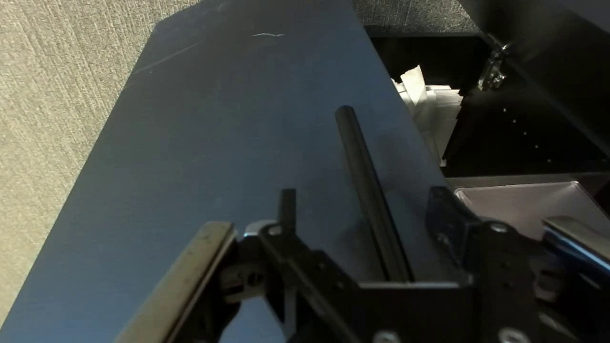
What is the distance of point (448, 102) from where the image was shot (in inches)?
28.02

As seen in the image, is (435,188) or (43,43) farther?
(43,43)

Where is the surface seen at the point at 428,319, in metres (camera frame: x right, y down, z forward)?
(0.030, 0.035, 0.083)

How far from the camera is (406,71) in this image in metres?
0.73

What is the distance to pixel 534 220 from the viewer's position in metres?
0.42

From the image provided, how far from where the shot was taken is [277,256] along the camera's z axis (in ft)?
0.34

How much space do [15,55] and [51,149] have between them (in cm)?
27.2

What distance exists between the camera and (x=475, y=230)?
128mm

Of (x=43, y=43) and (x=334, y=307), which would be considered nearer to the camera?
(x=334, y=307)

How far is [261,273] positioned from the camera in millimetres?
117

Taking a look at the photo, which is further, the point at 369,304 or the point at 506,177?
the point at 506,177

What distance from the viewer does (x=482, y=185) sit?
0.41 m

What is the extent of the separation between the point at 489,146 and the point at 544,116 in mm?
124

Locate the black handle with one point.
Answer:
(371, 190)

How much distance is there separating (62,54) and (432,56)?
2.630ft

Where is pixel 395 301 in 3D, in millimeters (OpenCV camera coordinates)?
(23, 32, 87)

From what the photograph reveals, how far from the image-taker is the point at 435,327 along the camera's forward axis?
3.18 inches

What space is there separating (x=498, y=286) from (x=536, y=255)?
1.69 inches
